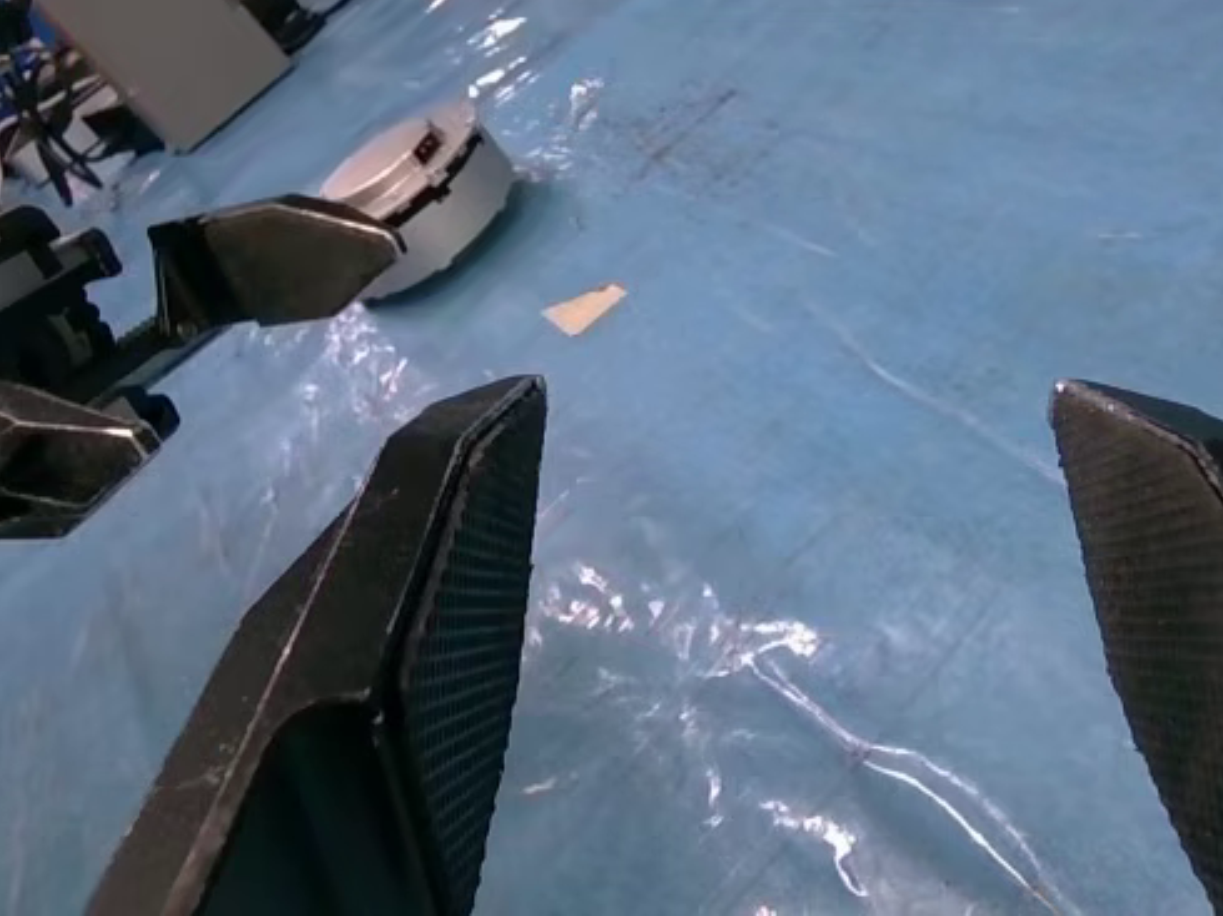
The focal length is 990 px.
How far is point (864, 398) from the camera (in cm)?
24.8
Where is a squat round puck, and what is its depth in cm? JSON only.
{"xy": [423, 193], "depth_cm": 39.1}
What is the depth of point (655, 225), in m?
0.36
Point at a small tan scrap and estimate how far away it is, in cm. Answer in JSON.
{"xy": [577, 308], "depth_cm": 34.6}
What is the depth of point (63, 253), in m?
0.21
